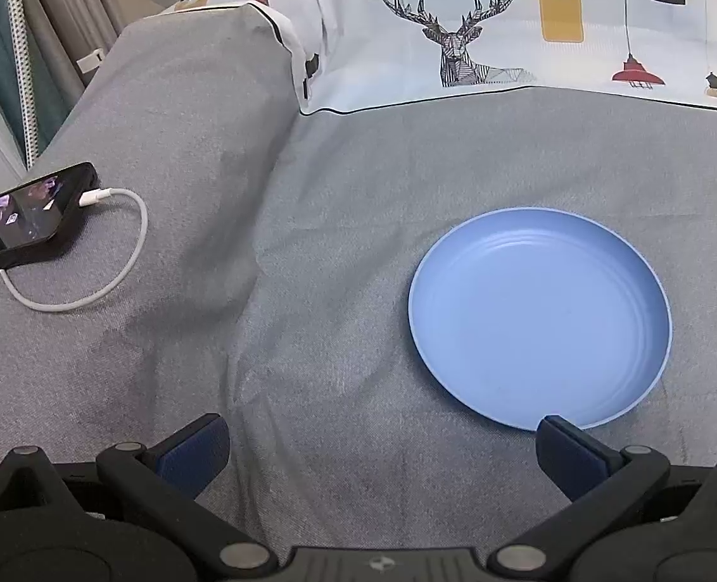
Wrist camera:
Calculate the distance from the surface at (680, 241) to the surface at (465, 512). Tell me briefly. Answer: I'd say 0.310m.
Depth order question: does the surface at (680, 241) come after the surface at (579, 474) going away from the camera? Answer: yep
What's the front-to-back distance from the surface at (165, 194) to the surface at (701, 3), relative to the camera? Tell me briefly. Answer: About 0.158m.
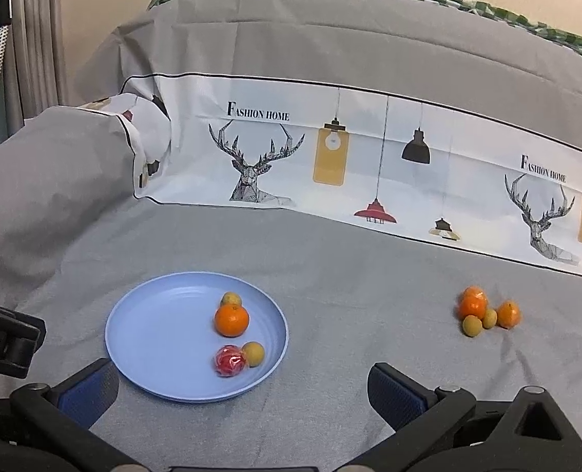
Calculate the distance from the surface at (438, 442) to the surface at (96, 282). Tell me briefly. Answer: I'd say 0.498m.
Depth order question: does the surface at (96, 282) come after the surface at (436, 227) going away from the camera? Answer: nope
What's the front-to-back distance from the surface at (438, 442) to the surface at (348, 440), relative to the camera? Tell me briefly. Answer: About 0.255m.
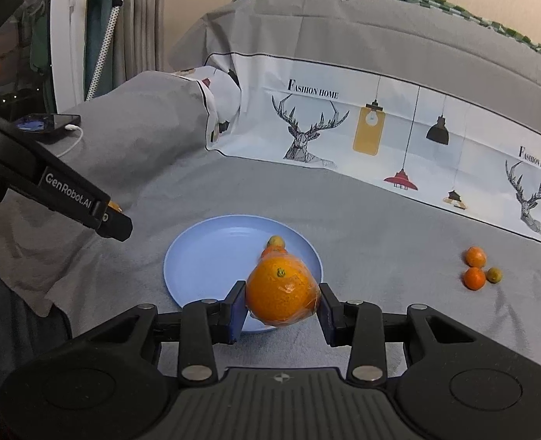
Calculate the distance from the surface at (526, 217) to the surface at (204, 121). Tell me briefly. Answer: I'd say 0.826m.
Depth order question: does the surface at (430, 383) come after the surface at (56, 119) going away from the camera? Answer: nope
